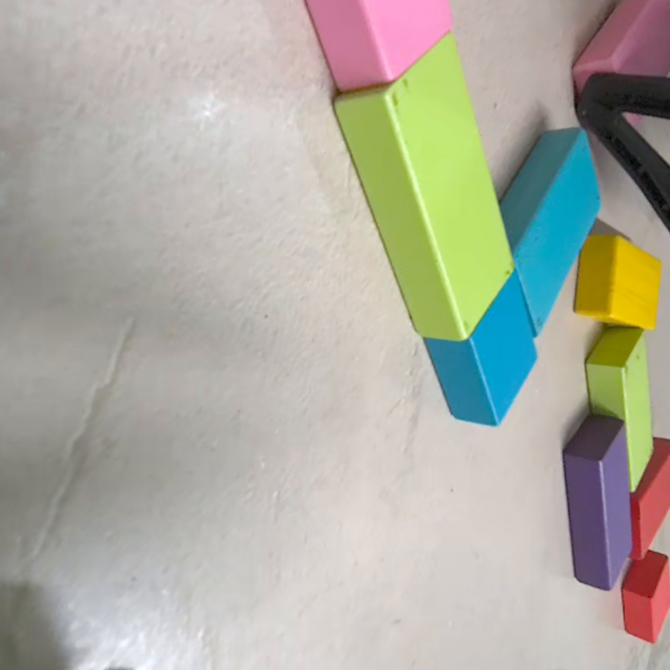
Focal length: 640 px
depth of the red block seen at (644,582)
Tell me briefly.
Somewhere near 30.9 centimetres.
Compute the depth of the purple block seen at (600,443) in camera coordinates. Tell me briefly.
24.1 centimetres or so.
What's the distance from my viewpoint to the teal block seen at (549,202)? Answer in a sentence.
The camera is 17.8 centimetres from the teal block seen at (549,202).
What's the depth of the lime green block seen at (410,122) in this frame? Answer in a sentence.
The lime green block seen at (410,122) sits about 12.6 centimetres away.
Estimate the actual length of the lime green block seen at (410,122). Tell me briefly.
close to 5.7 centimetres
